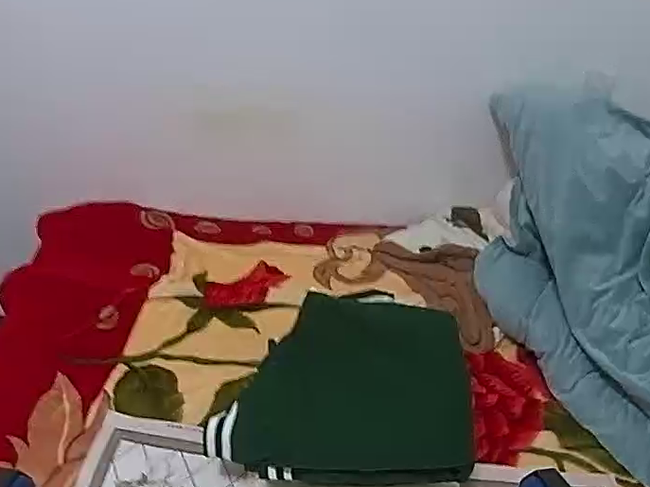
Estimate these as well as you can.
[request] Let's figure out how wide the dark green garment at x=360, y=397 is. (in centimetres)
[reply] 36.7 centimeters
